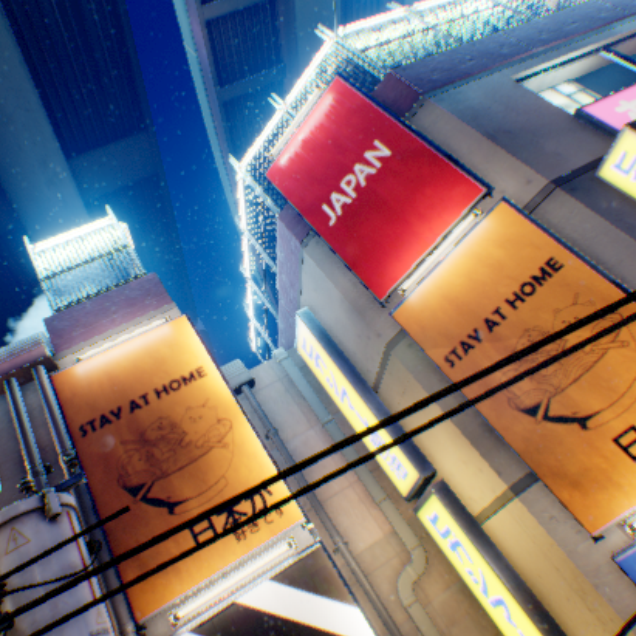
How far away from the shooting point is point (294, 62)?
69.2 feet

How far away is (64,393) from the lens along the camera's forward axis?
8.19m

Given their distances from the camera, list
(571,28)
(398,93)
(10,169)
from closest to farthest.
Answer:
1. (398,93)
2. (571,28)
3. (10,169)

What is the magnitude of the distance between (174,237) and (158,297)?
18938 mm

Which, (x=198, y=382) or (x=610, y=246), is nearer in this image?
(x=610, y=246)

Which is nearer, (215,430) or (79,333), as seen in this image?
(215,430)

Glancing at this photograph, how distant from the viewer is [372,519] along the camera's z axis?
11066mm

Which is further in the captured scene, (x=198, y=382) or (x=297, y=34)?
(x=297, y=34)

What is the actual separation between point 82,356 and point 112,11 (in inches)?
621

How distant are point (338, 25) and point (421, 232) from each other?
621 inches

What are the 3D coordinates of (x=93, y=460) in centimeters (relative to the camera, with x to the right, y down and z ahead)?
(-359, 226, 758)

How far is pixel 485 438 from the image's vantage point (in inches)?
328

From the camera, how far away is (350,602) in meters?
6.80

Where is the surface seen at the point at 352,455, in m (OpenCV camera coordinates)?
(0.72, 3.18, 11.74)

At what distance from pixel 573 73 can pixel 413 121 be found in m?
4.33

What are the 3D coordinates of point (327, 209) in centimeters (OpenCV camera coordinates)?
(14, -224, 1024)

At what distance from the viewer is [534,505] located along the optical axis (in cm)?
785

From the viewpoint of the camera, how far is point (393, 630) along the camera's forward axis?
959cm

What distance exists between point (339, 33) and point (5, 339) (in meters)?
24.0

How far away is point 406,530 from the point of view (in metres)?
10.9

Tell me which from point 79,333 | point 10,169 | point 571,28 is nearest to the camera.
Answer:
point 79,333

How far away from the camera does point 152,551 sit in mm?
6915

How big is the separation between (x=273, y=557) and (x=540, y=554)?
13.6ft
